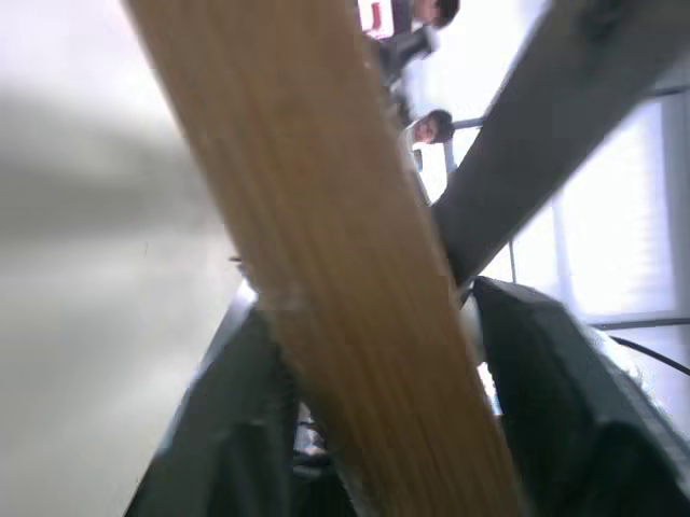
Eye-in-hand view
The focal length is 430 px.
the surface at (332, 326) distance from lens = 6.5 centimetres
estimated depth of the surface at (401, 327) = 6.5 centimetres
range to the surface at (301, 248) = 6.4 centimetres
